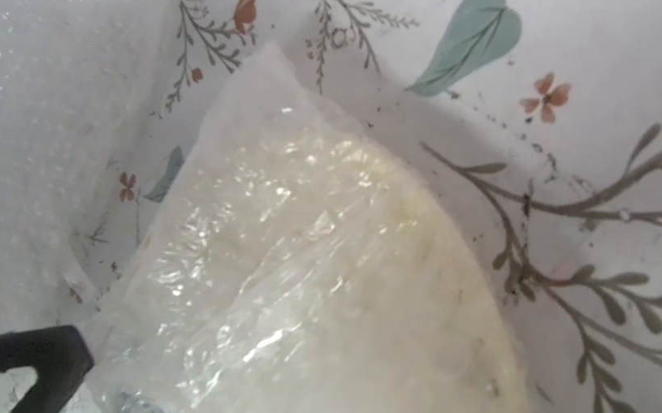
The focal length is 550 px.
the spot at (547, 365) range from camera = 12.0 centimeters.
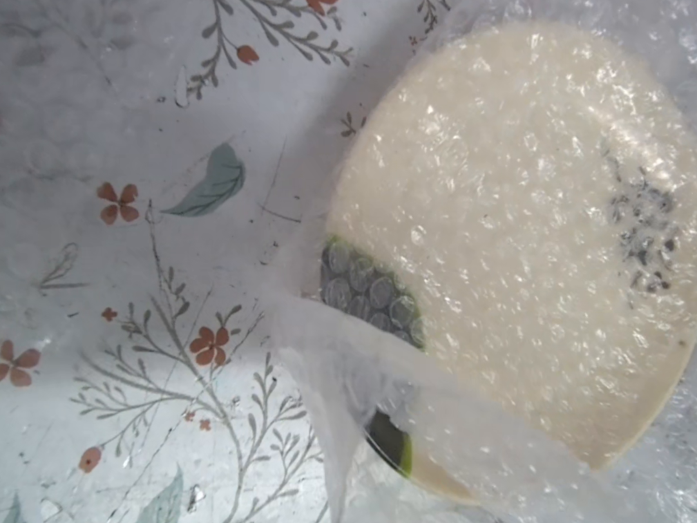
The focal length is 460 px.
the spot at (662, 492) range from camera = 20.3 centimeters.
